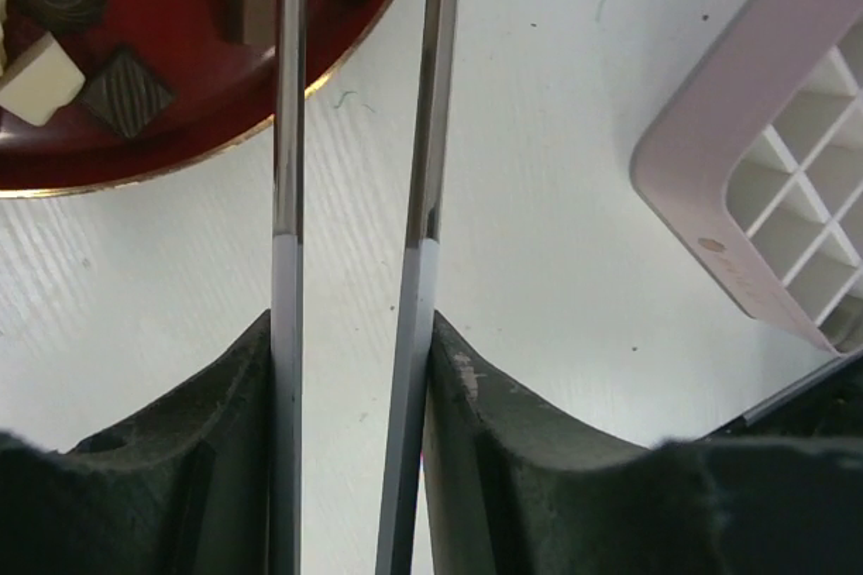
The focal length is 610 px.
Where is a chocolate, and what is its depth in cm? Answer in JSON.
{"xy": [127, 96], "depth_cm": 21.1}
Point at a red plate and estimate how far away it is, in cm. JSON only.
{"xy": [65, 158], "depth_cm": 21.8}
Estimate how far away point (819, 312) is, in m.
0.336
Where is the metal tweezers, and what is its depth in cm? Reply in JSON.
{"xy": [418, 285], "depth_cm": 11.0}
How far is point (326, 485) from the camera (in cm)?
31.9
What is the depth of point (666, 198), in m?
0.314
